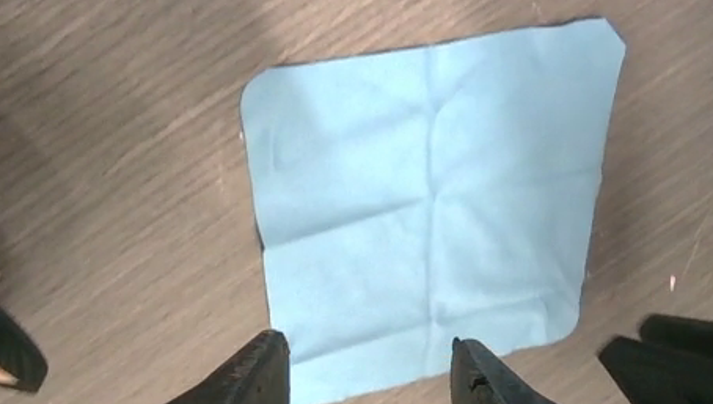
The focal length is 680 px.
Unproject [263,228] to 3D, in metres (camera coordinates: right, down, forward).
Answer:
(-0.030, 0.009, 0.220)

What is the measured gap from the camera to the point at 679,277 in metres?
0.31

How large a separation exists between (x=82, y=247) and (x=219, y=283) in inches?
1.71

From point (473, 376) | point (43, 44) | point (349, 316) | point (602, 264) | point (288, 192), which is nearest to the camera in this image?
point (473, 376)

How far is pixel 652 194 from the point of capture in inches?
10.95

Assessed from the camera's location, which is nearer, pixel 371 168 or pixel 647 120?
pixel 371 168

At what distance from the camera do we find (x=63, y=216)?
7.69 inches

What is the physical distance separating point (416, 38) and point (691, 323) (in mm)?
151

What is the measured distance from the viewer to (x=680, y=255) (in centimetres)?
30.2

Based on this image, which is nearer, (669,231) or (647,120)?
(647,120)

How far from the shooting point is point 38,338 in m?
0.21

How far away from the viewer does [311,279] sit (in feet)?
0.77

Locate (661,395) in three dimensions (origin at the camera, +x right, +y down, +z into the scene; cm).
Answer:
(11.2, 7.1, 23.9)

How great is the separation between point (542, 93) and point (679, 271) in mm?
129

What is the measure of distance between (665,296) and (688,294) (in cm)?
1.5

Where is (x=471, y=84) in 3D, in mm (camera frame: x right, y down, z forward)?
(38, -38, 225)

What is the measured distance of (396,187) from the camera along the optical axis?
23.2cm

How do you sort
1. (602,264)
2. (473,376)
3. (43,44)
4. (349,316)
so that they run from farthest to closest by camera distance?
(602,264), (349,316), (43,44), (473,376)

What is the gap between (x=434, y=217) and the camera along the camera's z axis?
24.3cm

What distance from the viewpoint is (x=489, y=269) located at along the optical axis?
10.35 inches

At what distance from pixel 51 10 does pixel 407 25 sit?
0.321 ft
